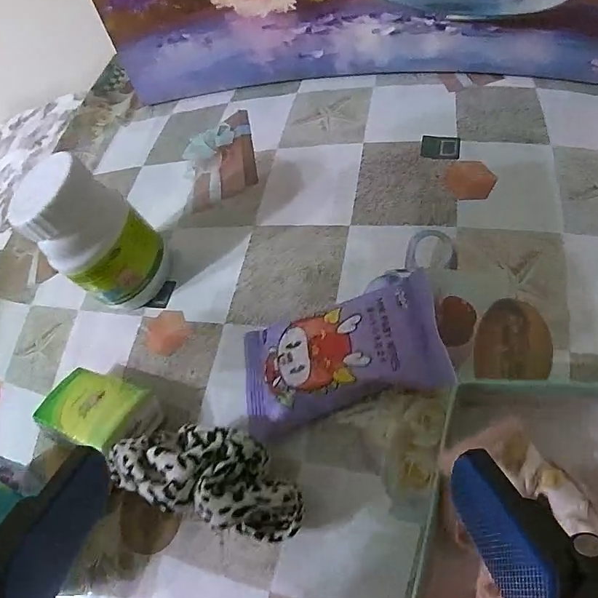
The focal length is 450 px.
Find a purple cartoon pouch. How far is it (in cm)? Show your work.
Pixel: (313, 366)
Edges: (246, 381), (436, 327)
Apparent span = √((436 − 246)² + (381 − 327)²) = 198 px
Physical span ≈ 9.6 cm
Distance from the camera = focal length × physical span / apparent span = 450 × 9.6 / 198 = 21.8 cm
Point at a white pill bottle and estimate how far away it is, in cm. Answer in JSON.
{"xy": [84, 225], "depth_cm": 21.6}
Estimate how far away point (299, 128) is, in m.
0.30
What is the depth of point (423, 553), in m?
0.15
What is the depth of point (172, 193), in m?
0.32
